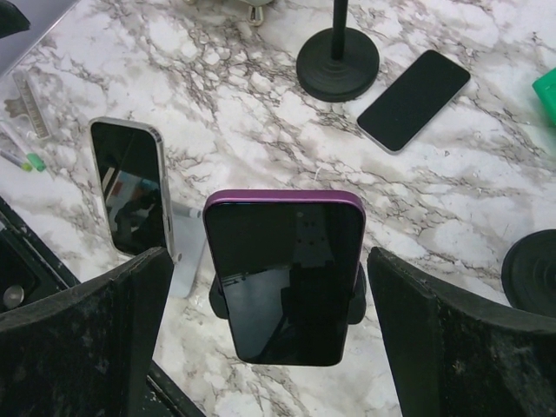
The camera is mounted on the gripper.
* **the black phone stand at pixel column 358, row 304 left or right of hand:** right
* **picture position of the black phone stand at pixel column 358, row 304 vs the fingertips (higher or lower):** lower
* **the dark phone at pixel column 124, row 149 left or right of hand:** left
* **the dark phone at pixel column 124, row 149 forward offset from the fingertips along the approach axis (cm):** 15.9
